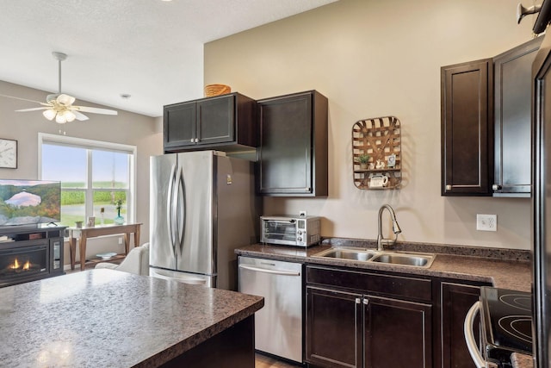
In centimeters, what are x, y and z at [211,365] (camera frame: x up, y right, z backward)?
(-66, -23, -120)

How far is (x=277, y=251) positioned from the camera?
8.76 feet

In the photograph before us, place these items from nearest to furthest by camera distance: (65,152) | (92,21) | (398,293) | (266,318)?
(398,293)
(266,318)
(92,21)
(65,152)

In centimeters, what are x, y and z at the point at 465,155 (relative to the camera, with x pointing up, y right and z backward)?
(19, 124, -216)

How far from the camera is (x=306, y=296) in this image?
95.4 inches

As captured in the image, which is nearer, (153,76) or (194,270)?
(194,270)

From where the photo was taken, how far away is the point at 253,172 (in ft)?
10.2

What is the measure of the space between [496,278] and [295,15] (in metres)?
2.68

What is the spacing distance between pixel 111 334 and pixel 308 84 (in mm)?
2607

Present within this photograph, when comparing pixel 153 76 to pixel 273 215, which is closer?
pixel 273 215

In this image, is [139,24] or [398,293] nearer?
[398,293]

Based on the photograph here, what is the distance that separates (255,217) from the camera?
3162mm

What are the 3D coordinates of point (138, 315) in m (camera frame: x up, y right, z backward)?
(-0.48, -0.50, -1.20)

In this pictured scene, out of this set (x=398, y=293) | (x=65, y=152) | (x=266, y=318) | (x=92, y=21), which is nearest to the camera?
(x=398, y=293)

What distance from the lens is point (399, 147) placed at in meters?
2.62

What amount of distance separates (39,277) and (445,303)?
501 centimetres

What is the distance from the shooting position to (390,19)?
2.70 m

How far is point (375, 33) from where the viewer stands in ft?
9.05

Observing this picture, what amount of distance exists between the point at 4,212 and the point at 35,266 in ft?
2.72

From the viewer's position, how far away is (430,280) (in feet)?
6.52

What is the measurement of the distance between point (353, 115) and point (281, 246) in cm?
128

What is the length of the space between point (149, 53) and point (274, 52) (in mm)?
1582

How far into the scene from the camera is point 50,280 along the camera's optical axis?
67.5 inches
